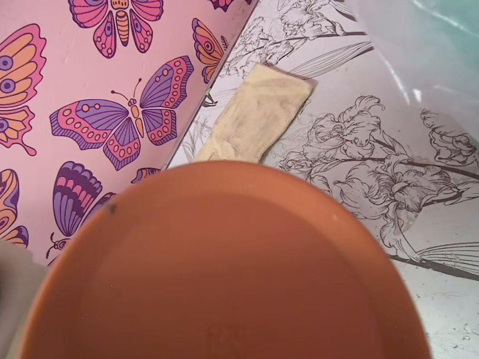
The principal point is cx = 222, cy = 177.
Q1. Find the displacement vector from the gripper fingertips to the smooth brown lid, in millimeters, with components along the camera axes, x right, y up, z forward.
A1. (0, 20, -30)

